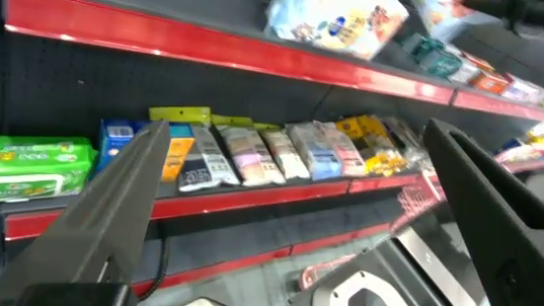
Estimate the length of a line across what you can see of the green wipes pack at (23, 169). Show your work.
Actual size ≈ 11.1 cm
Opposite edges: (23, 137), (23, 200)
Size in pixels = 200 - 137 = 63 px
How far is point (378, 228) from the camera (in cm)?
169.9
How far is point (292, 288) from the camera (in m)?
1.326
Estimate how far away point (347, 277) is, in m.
0.415
